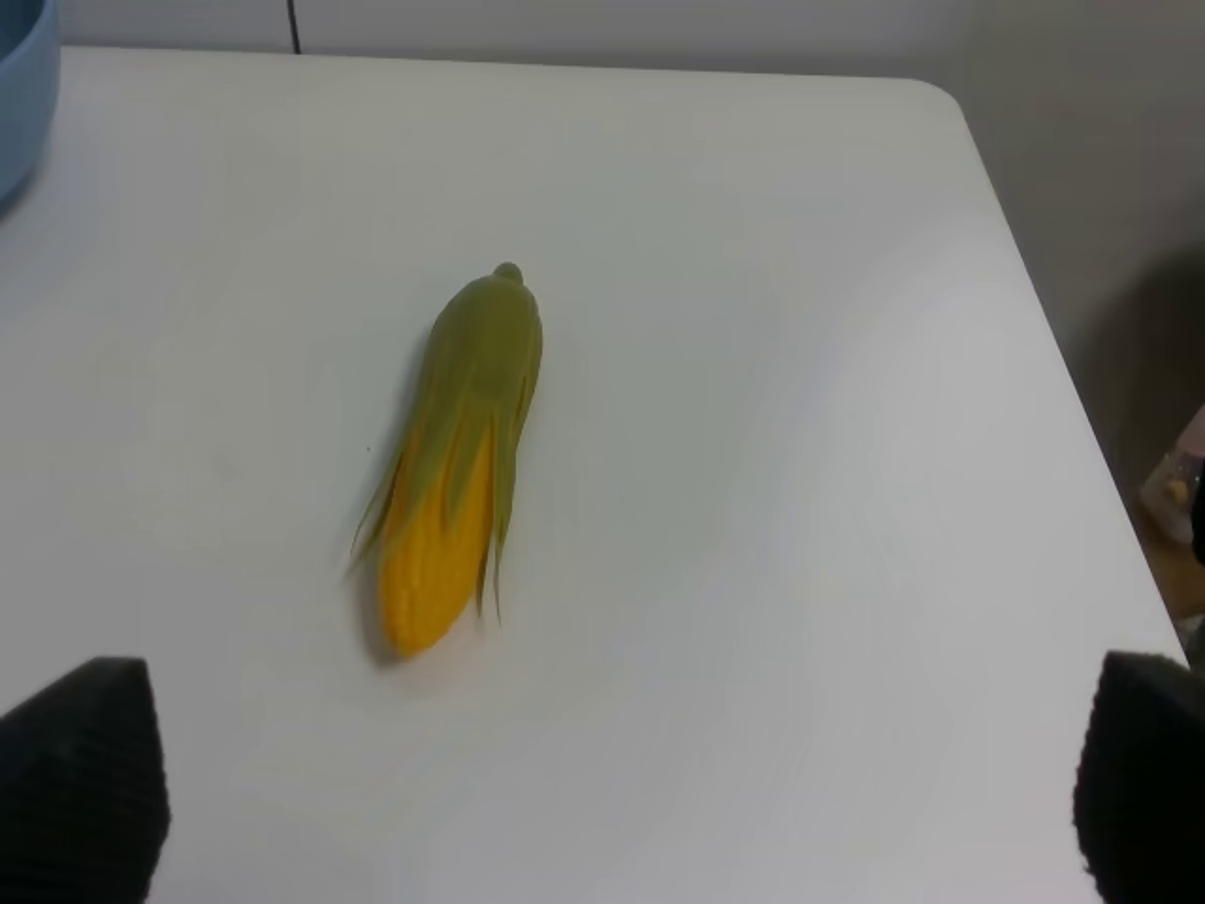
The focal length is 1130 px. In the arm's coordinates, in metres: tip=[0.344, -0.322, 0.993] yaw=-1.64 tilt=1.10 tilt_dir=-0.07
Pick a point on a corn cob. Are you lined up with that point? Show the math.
Corn cob: pixel (458, 456)
Where the gripper would land, going straight down: below the picture
Error right in the picture ≈ -0.057 m
Error up in the picture ≈ 0.220 m
Picture right, in the arm's axes = (cos(yaw), sin(yaw)) = (cos(-1.64), sin(-1.64)) = (-0.069, -0.998)
Picture up, in the arm's axes = (-sin(yaw), cos(yaw)) = (0.998, -0.069)
Move = error right * picture right + error up * picture up = -0.057 * (-0.069, -0.998) + 0.220 * (0.998, -0.069) = (0.223, 0.042) m
New position = tip + move = (0.344, -0.322) + (0.223, 0.042) = (0.567, -0.280) m
Distance to move = sqrt(0.223^2 + 0.042^2) = 0.227 m
Lined up (within 0.02 m)? 0.227 >= 0.02, so no
